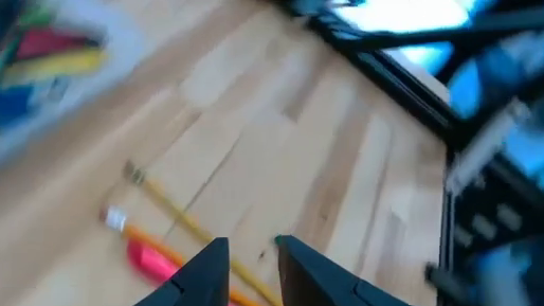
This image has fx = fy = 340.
Check whether the orange pencil at pixel <112, 216> lies right of the TCP. (yes/no) Answer: No.
How far past the fingertips, in the pointing direction, is the orange pencil at pixel <112, 216> (mm)? No need to be exact. Tell me briefly. Answer: Approx. 139 mm.
